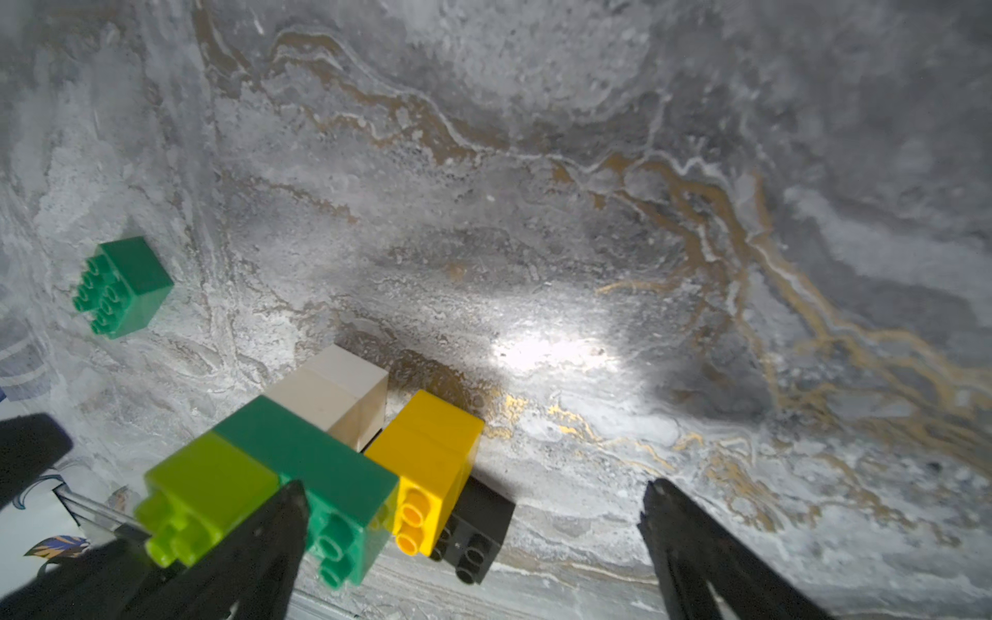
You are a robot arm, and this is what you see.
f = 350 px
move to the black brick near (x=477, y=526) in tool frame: Left 0 cm, down 5 cm, forward 2 cm.
